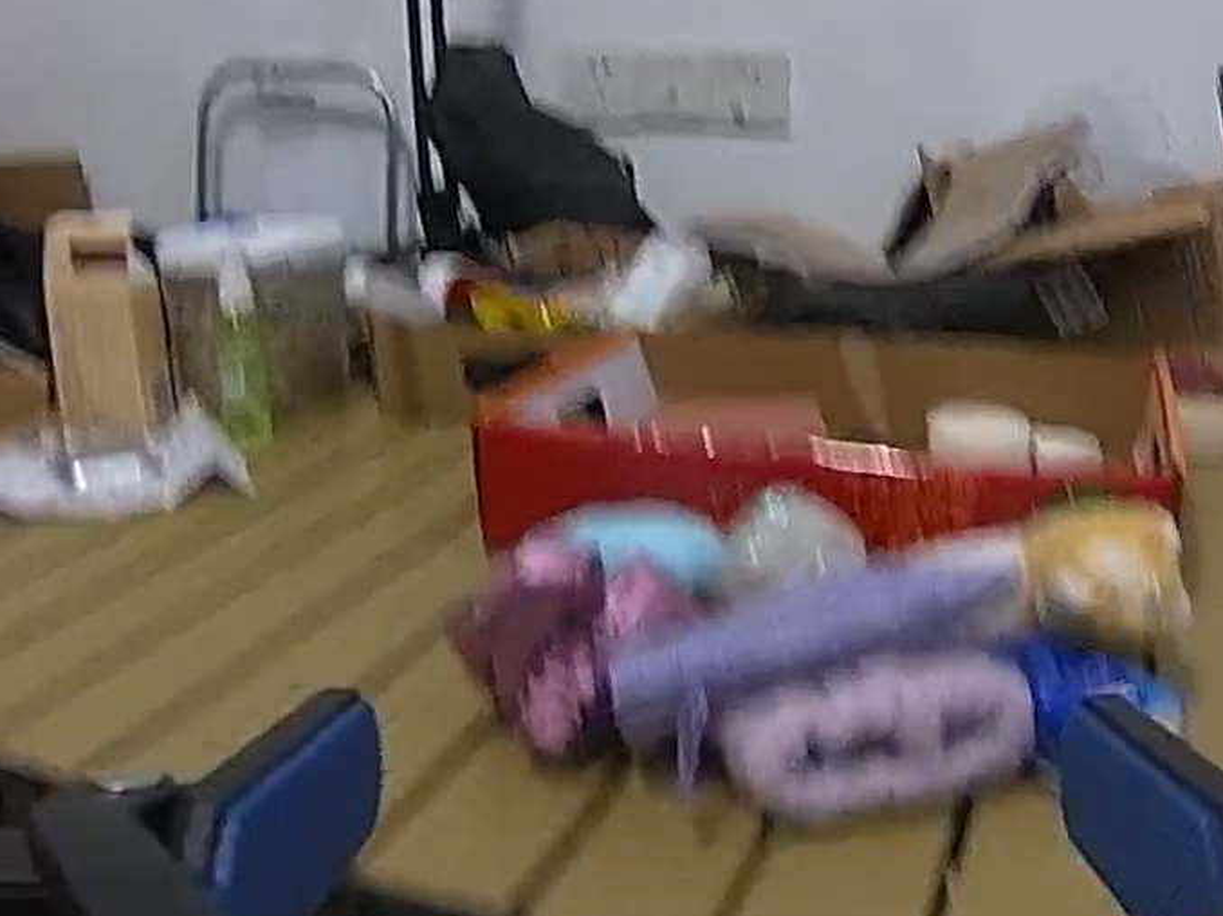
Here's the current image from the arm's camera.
Q1. Width of the purple cloth located at (897,729) please. Give it in inches. No need to be exact. Digits only.
A1. 2

Q2. Estimate, in the real 3D scene, the distance from the purple cloth located at (897,729) to the red cardboard box located at (565,435). Give it in inches. No need to be exact. Digits only.
A2. 10

Q3. Looking at this photo, is the red cardboard box located at (565,435) or the purple cloth located at (897,729) farther from where the picture was taken?
A3. red cardboard box

